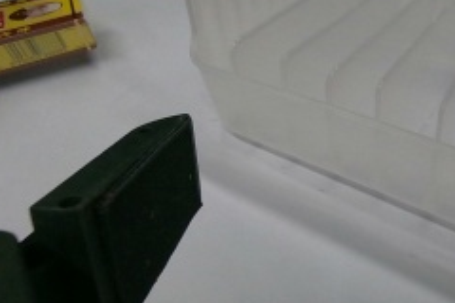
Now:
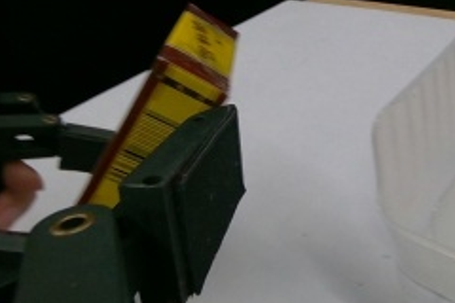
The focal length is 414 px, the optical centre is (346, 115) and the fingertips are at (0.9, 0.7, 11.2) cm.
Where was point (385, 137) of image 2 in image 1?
out of view
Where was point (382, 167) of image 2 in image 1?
[196, 14]
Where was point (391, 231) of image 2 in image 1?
[206, 82]
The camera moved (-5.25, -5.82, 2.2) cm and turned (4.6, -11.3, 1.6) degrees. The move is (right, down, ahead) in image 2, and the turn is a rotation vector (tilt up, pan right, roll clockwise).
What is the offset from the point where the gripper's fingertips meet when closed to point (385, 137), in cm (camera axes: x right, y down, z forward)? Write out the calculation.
Match in image 1: out of view, so can't triangulate
Depth by eye ≈ 20.2 cm
Right of the camera = (x − centre x) × depth / focal length = (385 − 346) × 20.2 / 414 = 1.9 cm
Down from the camera = (y − centre y) × depth / focal length = (137 − 115) × 20.2 / 414 = 1.1 cm
Offset = (right, down, depth) − fingertips = (1.9, 1.1, 20.2) − (0.9, 0.7, 11.2) = (1.0, 0.4, 9.0) cm
If I closed now, would that point be between the fingertips? no
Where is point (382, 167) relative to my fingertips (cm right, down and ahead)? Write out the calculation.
Match in image 1: (196, 14)
Lens distortion: small
Corrected for the turn = (196, 14) rotated by (-4.6, 11.3, -1.6) degrees = (283, 56)
Disparity in y = 56 − 167 = -111 px
Pixels from centre = 56 − 115 = -59 px
Depth = (focal length × move down − pixels from centre × move ahead) / disparity = (414 × (-5.82) − (-59) × 2.2) / (-111) = (-2409.48 − (-129.8)) / (-111) = -2279.68 / (-111) = 20.5 cm
Right of the camera = (x − centre x) × depth / focal length = (382 − 346) × 20.5 / 414 = 1.8 cm
Down from the camera = (y − centre y) × depth / focal length = (167 − 115) × 20.5 / 414 = 2.6 cm
Offset = (right, down, depth) − fingertips = (1.8, 2.6, 20.5) − (0.9, 0.7, 11.2) = (0.9, 1.9, 9.3) cm
If I closed now, would that point be between the fingertips? no
